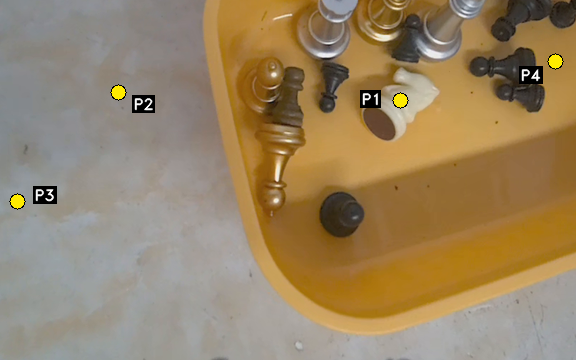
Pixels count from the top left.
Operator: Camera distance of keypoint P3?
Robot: 22.9 cm.
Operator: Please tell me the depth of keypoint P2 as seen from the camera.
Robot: 23.9 cm.
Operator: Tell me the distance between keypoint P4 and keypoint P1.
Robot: 10.9 cm.
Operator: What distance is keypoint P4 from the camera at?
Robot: 27.6 cm.
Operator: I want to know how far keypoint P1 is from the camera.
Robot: 24.3 cm.
